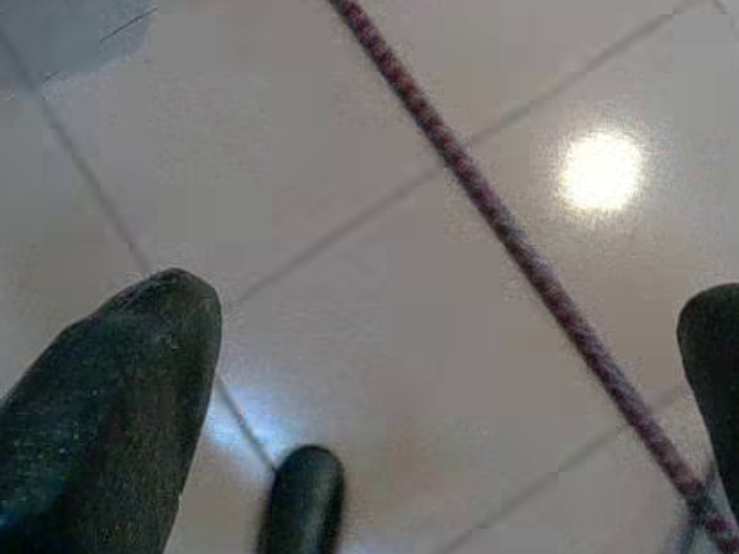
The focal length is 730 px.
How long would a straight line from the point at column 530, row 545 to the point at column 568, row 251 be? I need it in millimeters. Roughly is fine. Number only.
276
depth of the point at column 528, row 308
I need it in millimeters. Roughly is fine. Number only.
688
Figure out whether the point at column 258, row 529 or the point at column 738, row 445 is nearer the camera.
point at column 738, row 445
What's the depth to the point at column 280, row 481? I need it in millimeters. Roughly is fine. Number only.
670
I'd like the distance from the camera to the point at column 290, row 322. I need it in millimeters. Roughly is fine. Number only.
684
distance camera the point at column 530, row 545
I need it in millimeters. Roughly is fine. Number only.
663
